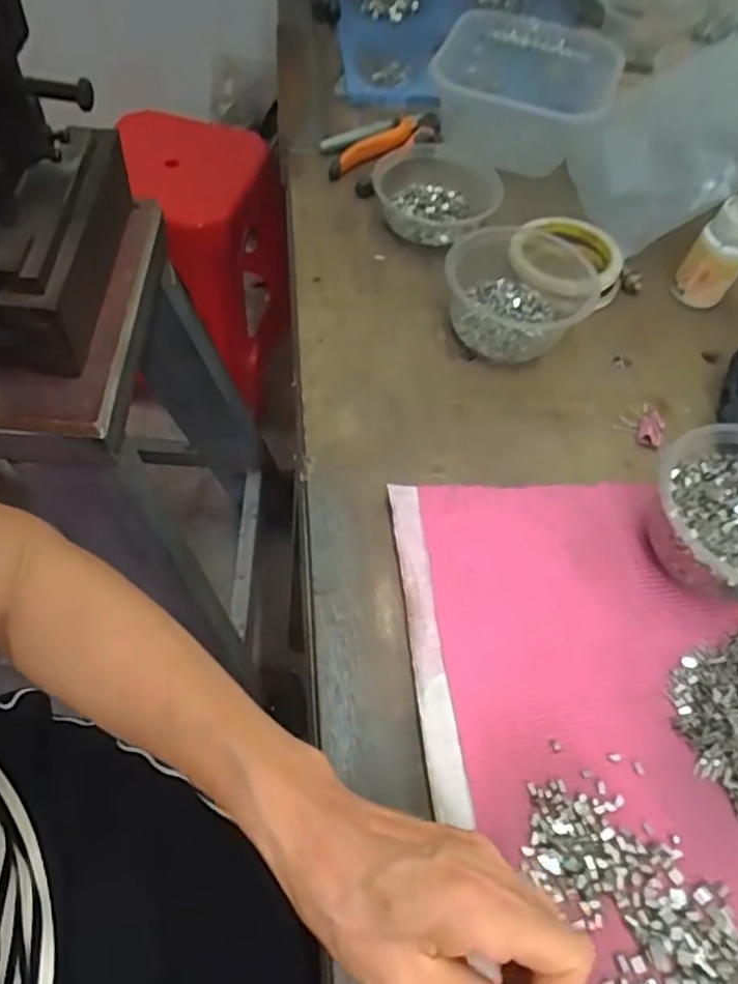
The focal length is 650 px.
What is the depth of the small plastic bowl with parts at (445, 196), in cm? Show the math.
Endpoints: (374, 192), (503, 192)
Physical size: about 11.9 cm
Size in the image = 503 - 374 = 129 px
Distance = focal length * physical size / size in the image = 650 * 11.9 / 129 = 60.0 cm
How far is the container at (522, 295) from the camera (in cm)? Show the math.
Endpoints: (447, 295), (599, 295)
Physical size: about 12.3 cm
Size in the image = 599 - 447 = 152 px
Distance = focal length * physical size / size in the image = 650 * 12.3 / 152 = 52.6 cm
